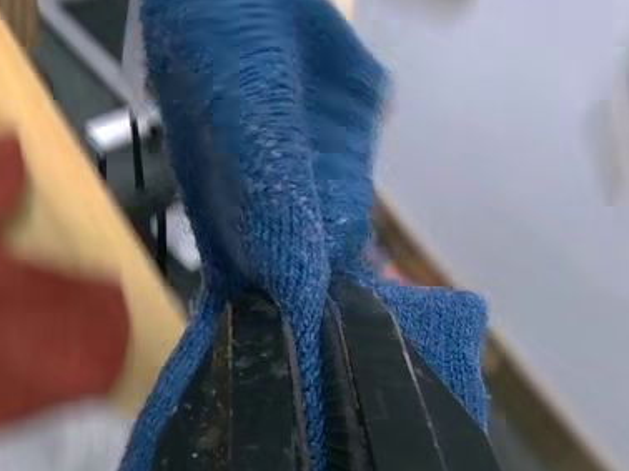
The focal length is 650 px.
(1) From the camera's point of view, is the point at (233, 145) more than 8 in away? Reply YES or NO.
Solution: NO.
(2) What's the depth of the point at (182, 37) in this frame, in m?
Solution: 0.106 m.
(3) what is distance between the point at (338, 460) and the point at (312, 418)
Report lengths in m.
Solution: 0.007 m.
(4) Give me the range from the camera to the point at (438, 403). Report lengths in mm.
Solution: 71 mm.
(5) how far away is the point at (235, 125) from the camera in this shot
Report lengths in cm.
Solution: 9.6 cm.
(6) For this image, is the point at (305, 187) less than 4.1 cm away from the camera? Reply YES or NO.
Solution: NO.
